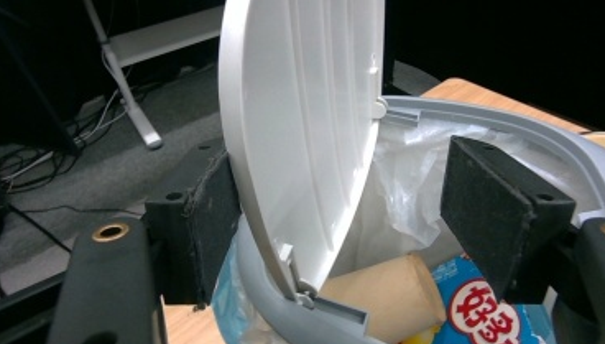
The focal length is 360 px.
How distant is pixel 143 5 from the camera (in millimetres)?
1891

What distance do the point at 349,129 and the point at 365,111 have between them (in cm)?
3.5

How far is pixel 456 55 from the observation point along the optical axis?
1.26 m

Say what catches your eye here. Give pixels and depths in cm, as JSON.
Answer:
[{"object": "blue packet", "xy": [487, 320], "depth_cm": 24.0}, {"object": "paper cup", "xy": [395, 295], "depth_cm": 25.8}, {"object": "raised lid", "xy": [306, 114], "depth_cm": 13.9}]

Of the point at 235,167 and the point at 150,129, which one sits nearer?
the point at 235,167

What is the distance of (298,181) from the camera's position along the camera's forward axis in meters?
0.14

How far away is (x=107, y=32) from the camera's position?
183.3 cm

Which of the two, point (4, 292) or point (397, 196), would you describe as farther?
point (4, 292)

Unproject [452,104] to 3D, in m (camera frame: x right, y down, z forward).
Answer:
(0.102, -0.046, 0.236)

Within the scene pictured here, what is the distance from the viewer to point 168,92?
81.60 inches

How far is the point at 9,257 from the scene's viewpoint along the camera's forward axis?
50.50 inches

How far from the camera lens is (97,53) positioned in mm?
1839

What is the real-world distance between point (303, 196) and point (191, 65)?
2.32 metres

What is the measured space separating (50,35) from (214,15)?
81.3cm

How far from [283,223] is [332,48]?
87 millimetres

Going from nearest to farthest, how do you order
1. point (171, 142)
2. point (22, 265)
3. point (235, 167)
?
point (235, 167) < point (22, 265) < point (171, 142)

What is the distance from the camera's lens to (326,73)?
0.526 feet

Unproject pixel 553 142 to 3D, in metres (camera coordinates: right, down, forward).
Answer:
(0.153, -0.018, 0.210)
